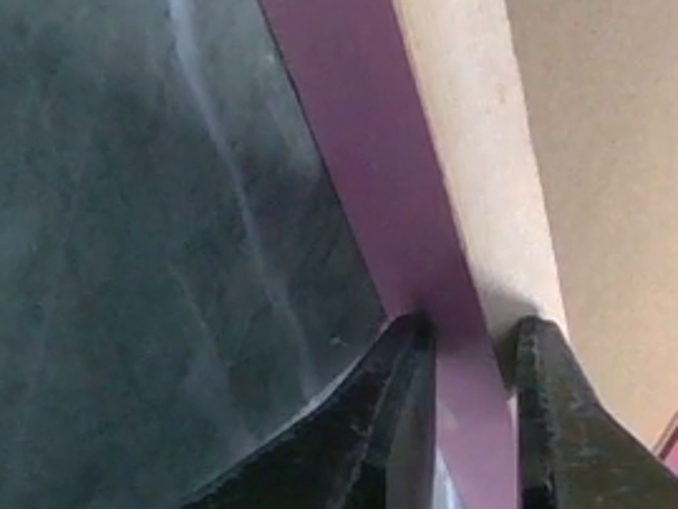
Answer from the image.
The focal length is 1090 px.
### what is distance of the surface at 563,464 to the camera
9 cm

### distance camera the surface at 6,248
10 cm

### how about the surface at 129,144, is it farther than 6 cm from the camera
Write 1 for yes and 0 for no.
1

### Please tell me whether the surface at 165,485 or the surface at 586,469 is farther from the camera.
The surface at 165,485

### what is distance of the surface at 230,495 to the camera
9 cm

